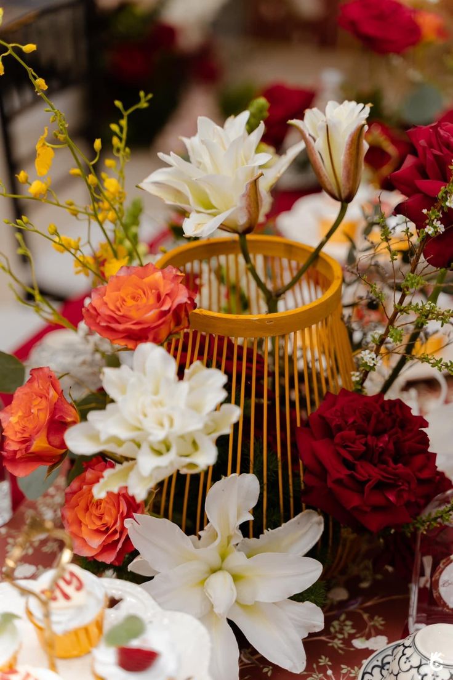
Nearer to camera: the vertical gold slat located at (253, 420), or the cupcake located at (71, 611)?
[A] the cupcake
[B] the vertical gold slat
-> [A]
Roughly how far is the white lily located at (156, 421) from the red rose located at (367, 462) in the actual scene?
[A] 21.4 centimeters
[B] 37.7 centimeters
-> [A]
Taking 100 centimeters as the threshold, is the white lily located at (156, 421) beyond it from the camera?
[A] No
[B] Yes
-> [A]
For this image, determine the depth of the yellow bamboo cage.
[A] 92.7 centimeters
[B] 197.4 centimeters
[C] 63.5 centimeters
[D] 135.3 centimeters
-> [A]
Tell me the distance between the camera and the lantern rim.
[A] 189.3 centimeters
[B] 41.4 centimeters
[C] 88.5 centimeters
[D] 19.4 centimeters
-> [C]
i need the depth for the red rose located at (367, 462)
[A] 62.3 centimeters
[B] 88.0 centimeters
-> [B]
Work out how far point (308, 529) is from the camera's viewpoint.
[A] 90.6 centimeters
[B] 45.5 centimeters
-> [A]
